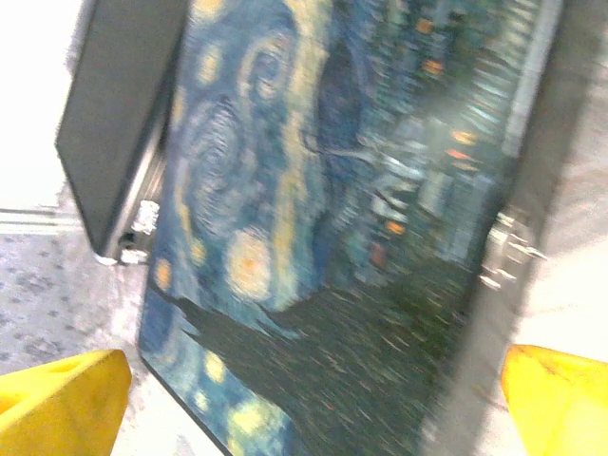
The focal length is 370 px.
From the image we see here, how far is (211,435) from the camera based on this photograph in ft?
0.564

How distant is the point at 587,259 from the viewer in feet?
0.491

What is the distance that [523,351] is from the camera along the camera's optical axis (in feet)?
0.279

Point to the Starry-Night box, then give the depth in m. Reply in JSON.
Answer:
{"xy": [313, 237], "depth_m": 0.135}

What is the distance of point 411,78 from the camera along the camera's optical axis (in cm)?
11.1

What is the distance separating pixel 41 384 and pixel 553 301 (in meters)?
0.178

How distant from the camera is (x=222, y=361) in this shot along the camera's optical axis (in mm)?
167

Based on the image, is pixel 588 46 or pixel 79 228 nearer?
pixel 588 46

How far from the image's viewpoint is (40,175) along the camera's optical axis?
0.601m

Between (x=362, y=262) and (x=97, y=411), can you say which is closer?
(x=97, y=411)

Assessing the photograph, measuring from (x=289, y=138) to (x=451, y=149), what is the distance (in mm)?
64

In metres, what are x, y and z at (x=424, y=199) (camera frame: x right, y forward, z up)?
(0.033, 0.107, 0.009)

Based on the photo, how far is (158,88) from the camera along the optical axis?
259mm

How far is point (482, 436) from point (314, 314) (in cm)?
11.1

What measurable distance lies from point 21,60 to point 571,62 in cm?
57.7

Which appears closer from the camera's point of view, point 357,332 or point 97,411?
point 97,411

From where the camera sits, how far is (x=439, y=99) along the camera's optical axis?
0.105 meters

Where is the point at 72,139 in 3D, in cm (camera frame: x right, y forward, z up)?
(-24.4, 38.2, 9.3)
